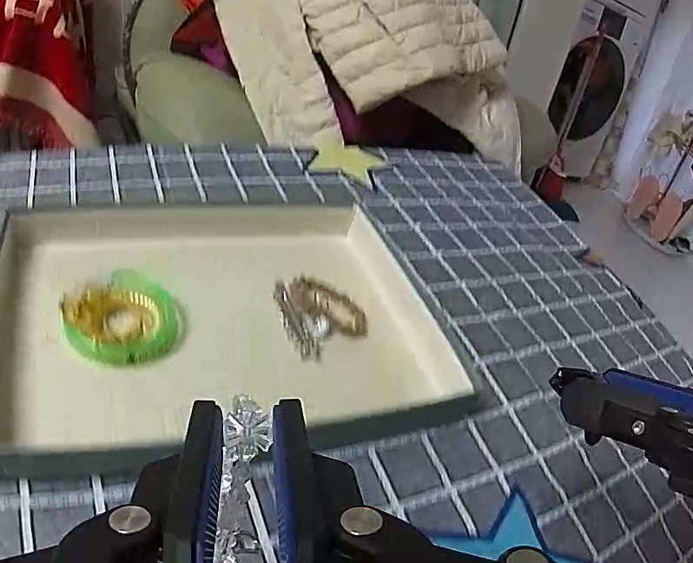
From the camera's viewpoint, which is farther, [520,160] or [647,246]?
[647,246]

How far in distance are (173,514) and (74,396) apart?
0.24 meters

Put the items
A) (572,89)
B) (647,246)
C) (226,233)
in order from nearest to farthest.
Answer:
(226,233) → (572,89) → (647,246)

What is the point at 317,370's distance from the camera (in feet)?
1.13

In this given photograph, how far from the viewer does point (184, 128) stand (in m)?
0.74

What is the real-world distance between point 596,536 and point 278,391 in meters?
0.23

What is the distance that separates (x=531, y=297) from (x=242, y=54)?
2.002ft

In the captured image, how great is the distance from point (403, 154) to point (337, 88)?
0.687ft

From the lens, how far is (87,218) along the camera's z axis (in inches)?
14.47

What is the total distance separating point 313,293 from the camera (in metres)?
0.40

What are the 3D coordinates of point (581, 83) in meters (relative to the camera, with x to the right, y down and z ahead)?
(0.897, -0.713, 1.763)

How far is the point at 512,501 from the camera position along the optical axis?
306mm

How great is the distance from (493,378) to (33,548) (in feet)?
1.06

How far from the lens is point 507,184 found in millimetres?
684

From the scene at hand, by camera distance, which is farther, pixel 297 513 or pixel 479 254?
pixel 479 254

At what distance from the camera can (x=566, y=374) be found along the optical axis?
21.2cm

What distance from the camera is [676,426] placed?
15.7cm

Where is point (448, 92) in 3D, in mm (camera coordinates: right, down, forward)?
(189, -329, 898)

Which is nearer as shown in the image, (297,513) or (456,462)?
(297,513)

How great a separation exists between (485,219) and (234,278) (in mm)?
316

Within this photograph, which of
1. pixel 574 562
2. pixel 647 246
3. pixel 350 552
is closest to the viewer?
pixel 350 552

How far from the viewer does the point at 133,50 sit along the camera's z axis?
0.95 m

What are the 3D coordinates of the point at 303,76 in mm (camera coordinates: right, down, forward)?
(-58, -315, 782)
